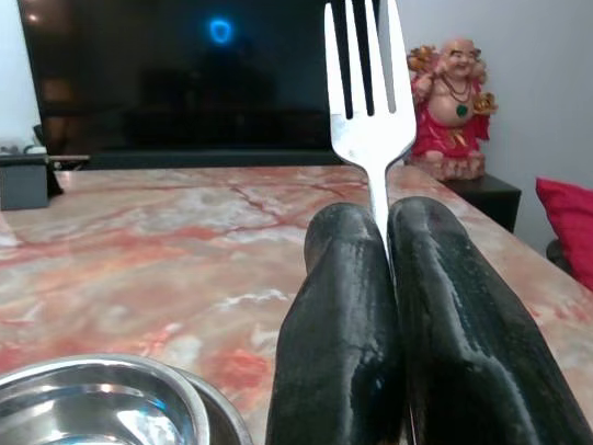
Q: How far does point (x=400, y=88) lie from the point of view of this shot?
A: Approximately 126mm.
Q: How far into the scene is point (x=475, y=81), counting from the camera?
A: Roughly 1435mm from the viewpoint.
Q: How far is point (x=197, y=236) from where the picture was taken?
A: I'd estimate 561mm.
